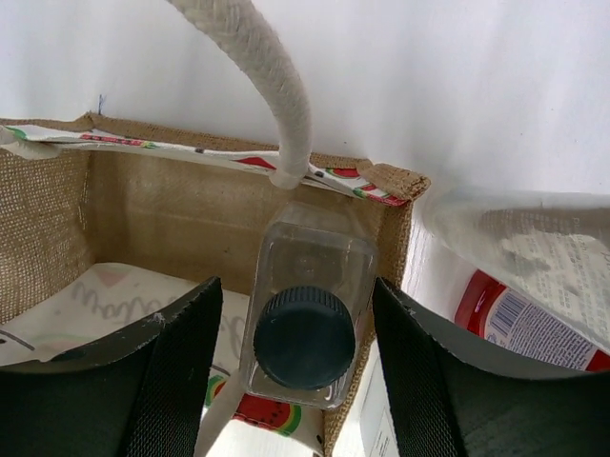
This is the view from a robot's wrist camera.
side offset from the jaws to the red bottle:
5.8 in right
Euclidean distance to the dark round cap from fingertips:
1.0 in
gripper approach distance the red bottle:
0.9 in
